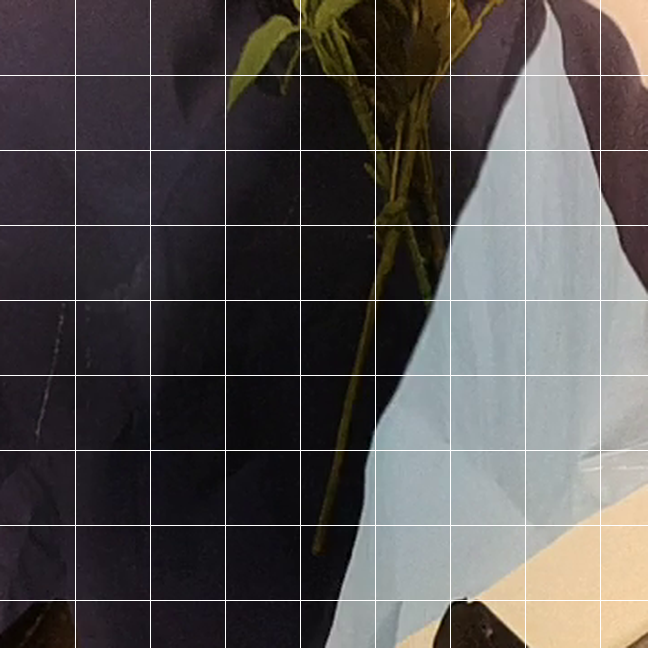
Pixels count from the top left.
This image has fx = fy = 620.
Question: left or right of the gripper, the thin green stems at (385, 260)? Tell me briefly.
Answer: Right!

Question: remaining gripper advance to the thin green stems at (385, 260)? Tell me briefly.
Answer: Looks like 7.7 inches.

